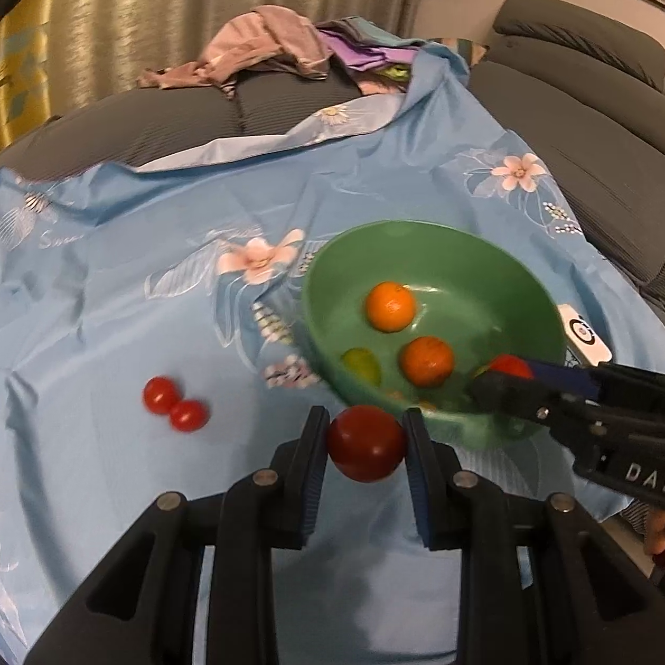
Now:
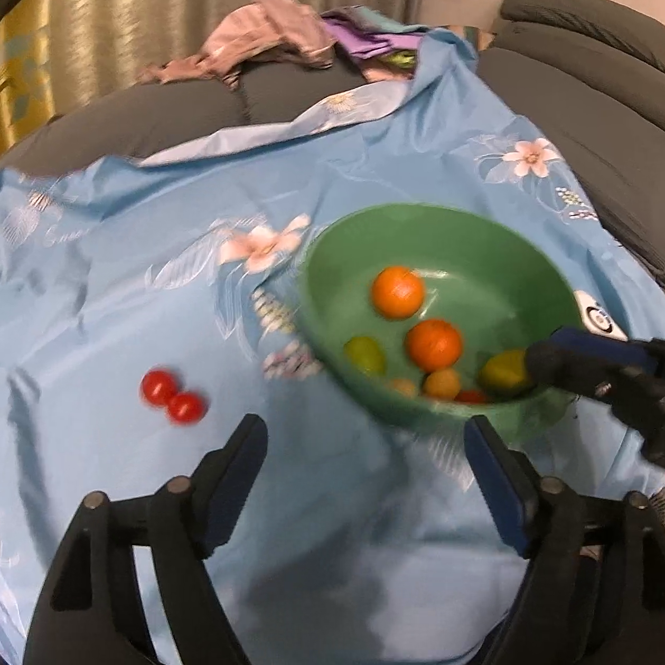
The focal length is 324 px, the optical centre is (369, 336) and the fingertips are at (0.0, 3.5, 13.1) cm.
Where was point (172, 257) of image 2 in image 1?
[171, 266]
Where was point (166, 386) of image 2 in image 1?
[168, 394]
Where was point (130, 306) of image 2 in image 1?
[129, 314]
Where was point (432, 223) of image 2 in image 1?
[423, 240]
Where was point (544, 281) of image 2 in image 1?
[529, 295]
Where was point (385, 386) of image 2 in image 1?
[380, 396]
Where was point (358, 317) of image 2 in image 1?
[353, 329]
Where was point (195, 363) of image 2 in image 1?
[196, 372]
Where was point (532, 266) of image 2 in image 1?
[518, 281]
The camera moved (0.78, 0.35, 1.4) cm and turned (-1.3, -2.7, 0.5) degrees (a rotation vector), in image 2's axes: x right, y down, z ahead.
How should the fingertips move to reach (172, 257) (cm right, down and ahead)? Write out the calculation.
In image 1: (171, 266)
Lens distortion: significant, but it mostly cancels in the depth
Without the rotation = (171, 266) rotated by (1.3, 2.7, -0.5) degrees = (190, 262)
Parallax in x = 190 − 172 = 18 px
Pixels from centre = 190 − 369 = -179 px
Depth = (focal length × move right − pixels from centre × move ahead) / parallax = (324 × 0.78 − (-179) × 1.4) / 18 = (252.72 − (-250.6)) / 18 = 503.32 / 18 = 28.0 cm
Right of the camera ≈ -20.2 cm
Down from the camera ≈ -8.0 cm
From the fingertips = (right, down, depth) − fingertips = (-20.2, -8.0, 28.0) − (0.0, 3.5, 13.1) = (-20.2, -11.5, 14.9) cm
Would closing now pinch that exact spot? no
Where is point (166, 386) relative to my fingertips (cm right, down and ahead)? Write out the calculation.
In image 1: (168, 394)
Lens distortion: significant, but it mostly cancels in the depth
Without the rotation = (168, 394) rotated by (1.3, 2.7, -0.5) degrees = (190, 387)
Parallax in x = 190 − 166 = 24 px
Pixels from centre = 190 − 369 = -179 px
Depth = (focal length × move right − pixels from centre × move ahead) / parallax = (324 × 0.78 − (-179) × 1.4) / 24 = (252.72 − (-250.6)) / 24 = 503.32 / 24 = 21.0 cm
Right of the camera ≈ -15.5 cm
Down from the camera ≈ 3.8 cm
From the fingertips = (right, down, depth) − fingertips = (-15.5, 3.8, 21.0) − (0.0, 3.5, 13.1) = (-15.5, 0.3, 7.9) cm
Would closing now pinch that exact spot? no
